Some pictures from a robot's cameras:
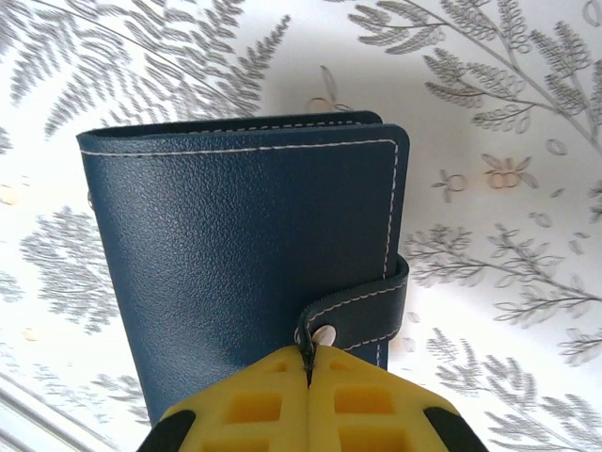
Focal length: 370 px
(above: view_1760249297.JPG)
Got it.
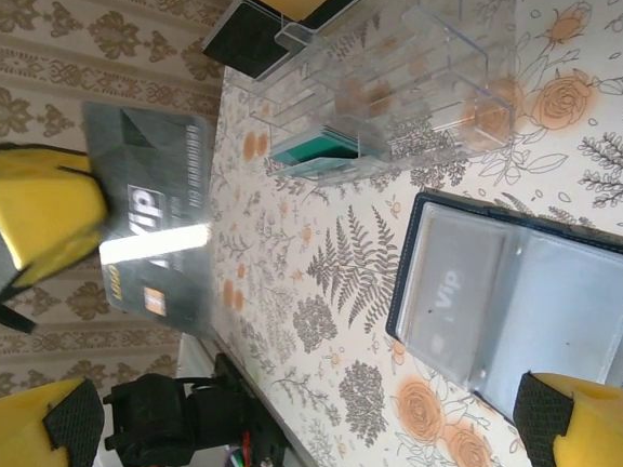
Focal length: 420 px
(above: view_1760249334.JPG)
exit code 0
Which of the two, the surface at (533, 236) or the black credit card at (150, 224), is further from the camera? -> surface at (533, 236)
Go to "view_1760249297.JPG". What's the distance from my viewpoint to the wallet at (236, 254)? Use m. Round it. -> 0.08
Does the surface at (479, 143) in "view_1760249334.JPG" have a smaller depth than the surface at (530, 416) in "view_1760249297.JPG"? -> no
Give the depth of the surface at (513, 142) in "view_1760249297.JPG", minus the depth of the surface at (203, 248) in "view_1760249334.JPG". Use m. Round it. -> -0.03
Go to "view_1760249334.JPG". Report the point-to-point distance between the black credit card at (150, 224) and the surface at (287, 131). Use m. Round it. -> 0.33
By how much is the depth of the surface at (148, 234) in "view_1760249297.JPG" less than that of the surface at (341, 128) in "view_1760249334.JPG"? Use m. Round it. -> 0.22
